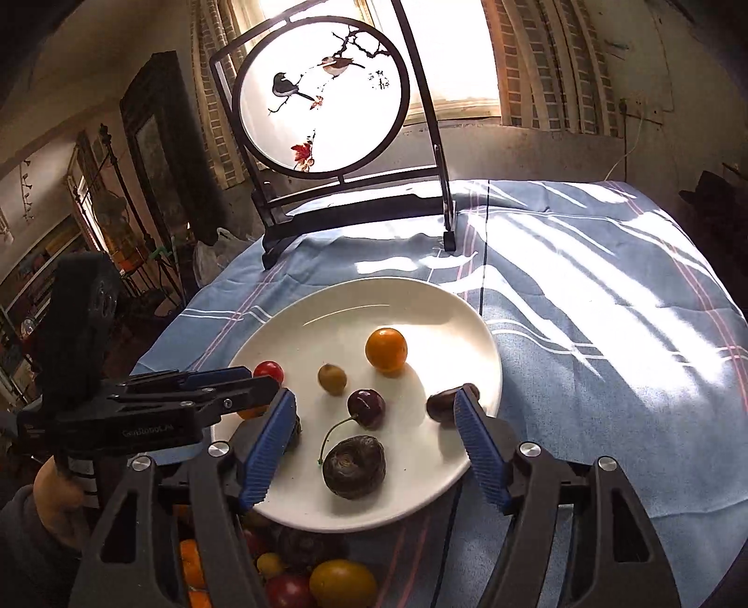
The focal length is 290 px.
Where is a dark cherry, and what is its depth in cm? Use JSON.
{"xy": [366, 407], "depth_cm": 20.7}
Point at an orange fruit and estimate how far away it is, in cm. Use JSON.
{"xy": [386, 350], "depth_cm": 23.6}
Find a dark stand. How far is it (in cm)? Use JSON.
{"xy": [323, 103], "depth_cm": 36.3}
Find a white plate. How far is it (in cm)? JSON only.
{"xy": [421, 318], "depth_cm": 28.6}
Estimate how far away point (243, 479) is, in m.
0.067
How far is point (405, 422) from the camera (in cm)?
21.1
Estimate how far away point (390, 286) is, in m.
0.312
